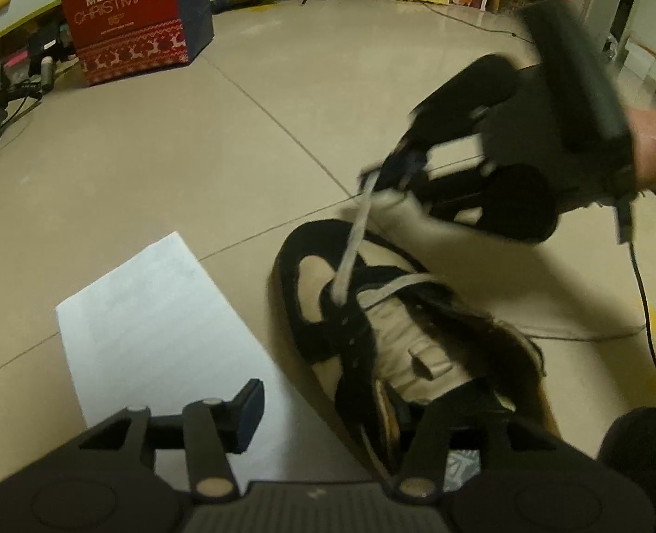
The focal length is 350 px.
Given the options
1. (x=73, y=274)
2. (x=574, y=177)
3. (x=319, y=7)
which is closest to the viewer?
(x=574, y=177)

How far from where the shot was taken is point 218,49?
0.565 metres

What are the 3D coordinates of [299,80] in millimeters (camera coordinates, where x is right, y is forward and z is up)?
(-38, 458, 274)

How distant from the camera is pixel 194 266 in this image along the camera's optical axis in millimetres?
253

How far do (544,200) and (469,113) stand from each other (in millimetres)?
71

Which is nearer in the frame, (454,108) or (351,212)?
(454,108)

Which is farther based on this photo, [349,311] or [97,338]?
[97,338]

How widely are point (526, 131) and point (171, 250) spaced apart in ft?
0.855

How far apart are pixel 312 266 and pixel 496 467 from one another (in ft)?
0.467

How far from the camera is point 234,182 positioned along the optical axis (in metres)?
0.313

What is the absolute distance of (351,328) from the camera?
0.150m

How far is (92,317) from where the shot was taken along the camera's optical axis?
220mm

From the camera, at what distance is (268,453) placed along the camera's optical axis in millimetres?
176

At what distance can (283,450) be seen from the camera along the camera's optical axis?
0.178m

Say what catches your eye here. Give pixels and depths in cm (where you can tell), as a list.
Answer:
- tiled floor (134,172): 32.4 cm
- shoelace (350,251)
- shoe (394,330): 16.0 cm

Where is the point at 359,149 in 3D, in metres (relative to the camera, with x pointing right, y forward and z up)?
(0.034, 0.353, 0.124)

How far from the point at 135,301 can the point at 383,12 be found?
1072 mm

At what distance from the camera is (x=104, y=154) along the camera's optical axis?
0.348 m
